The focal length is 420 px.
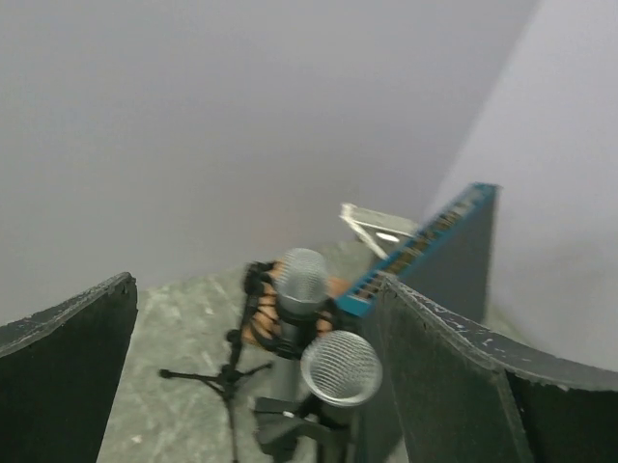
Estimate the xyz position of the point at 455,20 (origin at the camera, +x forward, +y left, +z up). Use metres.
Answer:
(0.759, -0.257, 0.373)

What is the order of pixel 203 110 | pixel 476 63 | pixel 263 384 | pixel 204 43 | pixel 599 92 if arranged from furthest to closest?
pixel 476 63
pixel 599 92
pixel 263 384
pixel 203 110
pixel 204 43

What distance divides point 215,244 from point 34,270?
1.027 feet

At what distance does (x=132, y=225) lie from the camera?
67.4cm

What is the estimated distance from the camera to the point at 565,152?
32.59 inches

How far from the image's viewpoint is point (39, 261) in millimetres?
622

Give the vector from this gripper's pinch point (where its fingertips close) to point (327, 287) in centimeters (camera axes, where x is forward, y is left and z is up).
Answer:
(23.7, -3.5, -3.3)

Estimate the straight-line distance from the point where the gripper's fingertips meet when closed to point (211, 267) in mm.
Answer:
715

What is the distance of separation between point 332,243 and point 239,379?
42.5 centimetres

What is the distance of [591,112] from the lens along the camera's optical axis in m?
0.781

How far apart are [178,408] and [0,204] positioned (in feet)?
1.284

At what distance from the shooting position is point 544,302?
91.5 centimetres

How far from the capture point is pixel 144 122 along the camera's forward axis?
575mm

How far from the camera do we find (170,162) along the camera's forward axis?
0.638 meters

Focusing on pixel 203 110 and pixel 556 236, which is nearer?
pixel 203 110

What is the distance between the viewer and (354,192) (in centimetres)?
92.4

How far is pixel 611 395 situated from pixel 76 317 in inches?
4.06

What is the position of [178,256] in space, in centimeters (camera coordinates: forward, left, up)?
(76.9, 24.8, -4.7)

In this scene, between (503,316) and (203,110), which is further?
(503,316)

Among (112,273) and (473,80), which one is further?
(473,80)

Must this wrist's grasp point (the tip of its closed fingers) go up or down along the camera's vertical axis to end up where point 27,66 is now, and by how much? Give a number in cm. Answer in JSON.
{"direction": "up", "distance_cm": 21.3}

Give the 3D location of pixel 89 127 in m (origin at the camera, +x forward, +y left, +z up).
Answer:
(0.539, 0.297, 0.140)

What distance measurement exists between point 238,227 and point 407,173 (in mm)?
418

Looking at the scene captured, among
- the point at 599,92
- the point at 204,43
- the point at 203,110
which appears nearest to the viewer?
the point at 204,43

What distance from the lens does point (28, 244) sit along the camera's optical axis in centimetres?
59.6

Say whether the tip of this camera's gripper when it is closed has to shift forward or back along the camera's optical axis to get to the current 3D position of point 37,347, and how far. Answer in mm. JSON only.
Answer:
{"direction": "back", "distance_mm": 67}

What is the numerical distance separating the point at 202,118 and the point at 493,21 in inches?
22.96
